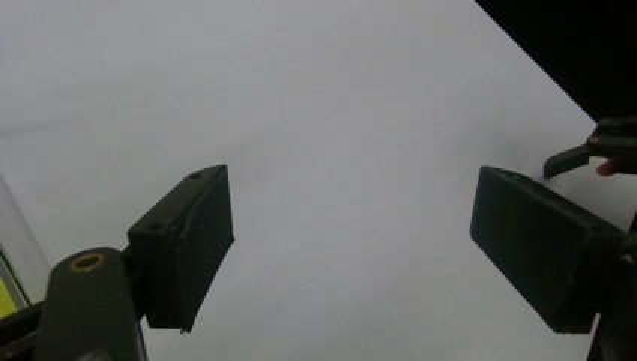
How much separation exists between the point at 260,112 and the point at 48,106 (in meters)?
0.14

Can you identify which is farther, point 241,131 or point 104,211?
point 241,131

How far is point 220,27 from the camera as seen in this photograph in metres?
0.28

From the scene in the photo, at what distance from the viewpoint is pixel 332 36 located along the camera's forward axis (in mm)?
326

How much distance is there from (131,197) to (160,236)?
6.09 inches

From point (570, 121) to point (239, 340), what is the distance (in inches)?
18.60

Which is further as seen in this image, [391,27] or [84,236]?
[391,27]

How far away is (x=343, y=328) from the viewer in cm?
20.8

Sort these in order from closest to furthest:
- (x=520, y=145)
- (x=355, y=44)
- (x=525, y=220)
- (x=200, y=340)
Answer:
(x=525, y=220) < (x=200, y=340) < (x=355, y=44) < (x=520, y=145)

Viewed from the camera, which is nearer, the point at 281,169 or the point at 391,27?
the point at 281,169

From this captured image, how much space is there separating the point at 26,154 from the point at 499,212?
0.24m

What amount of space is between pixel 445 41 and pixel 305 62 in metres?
0.20

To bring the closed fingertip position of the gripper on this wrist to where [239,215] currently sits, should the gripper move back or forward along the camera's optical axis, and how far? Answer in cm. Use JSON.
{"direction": "forward", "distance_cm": 10.4}

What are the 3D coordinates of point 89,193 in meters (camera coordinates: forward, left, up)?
(0.191, 0.136, -0.007)

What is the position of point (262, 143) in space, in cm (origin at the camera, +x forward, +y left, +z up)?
(24.5, 4.2, 2.8)

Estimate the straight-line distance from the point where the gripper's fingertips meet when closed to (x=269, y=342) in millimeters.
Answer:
127

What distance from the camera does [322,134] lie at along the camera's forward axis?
0.27 m

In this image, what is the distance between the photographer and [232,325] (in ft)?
0.61

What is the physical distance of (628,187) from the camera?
40.2 cm

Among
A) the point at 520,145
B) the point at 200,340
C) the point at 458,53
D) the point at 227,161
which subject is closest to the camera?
the point at 200,340

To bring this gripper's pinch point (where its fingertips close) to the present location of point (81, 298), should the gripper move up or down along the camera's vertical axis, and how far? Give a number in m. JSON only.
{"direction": "down", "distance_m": 0.019}

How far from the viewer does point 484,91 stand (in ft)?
1.25

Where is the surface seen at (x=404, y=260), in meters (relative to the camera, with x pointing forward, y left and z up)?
(0.246, -0.065, -0.060)

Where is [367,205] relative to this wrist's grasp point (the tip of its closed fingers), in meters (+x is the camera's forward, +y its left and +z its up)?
(0.143, -0.028, -0.017)

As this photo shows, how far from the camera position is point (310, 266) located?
21.8 centimetres

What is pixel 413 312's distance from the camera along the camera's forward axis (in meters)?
0.23
